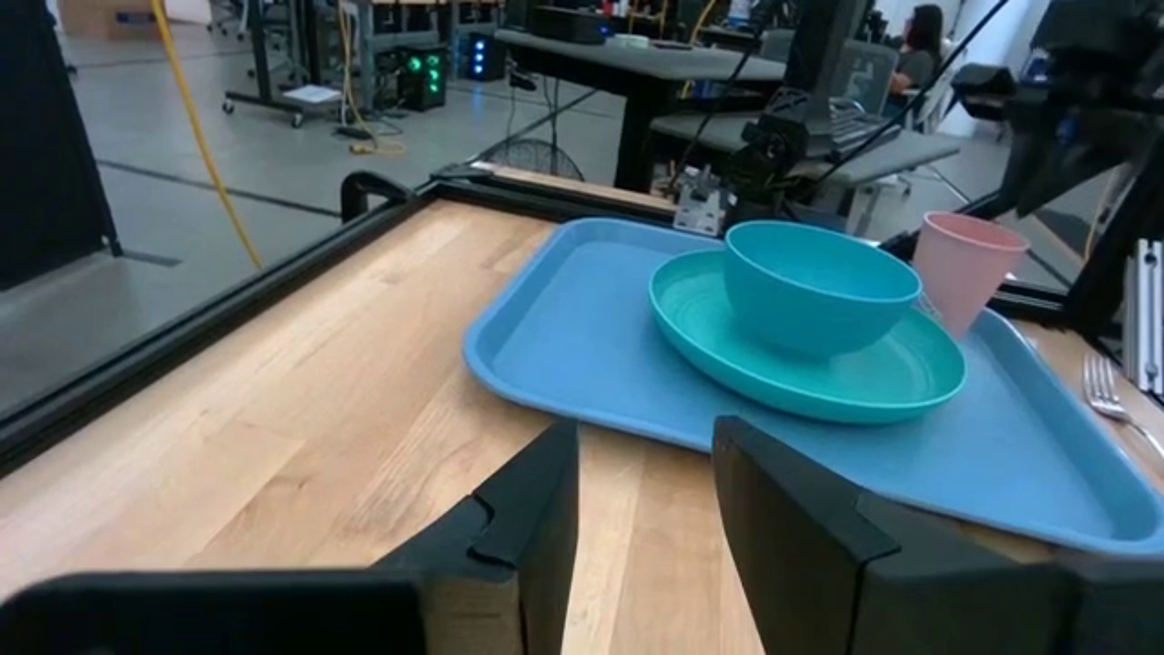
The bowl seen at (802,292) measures 13.4 cm across.
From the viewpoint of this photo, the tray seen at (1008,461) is 40.5 cm away.
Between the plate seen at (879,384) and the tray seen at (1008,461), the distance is 9.6 cm.
